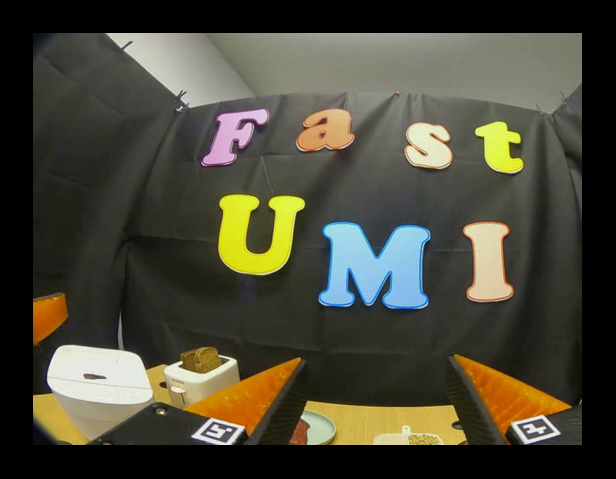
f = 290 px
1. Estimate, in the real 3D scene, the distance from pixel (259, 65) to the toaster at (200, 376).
309.7 cm
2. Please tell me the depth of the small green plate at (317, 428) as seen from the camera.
52.3 cm
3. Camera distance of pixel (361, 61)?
205.4 cm
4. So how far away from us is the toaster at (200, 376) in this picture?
52.5 cm
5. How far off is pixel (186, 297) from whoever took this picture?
97.9 cm
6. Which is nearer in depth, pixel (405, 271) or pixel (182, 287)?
pixel (405, 271)
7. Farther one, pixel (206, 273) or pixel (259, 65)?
pixel (259, 65)
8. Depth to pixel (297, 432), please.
50.2 cm
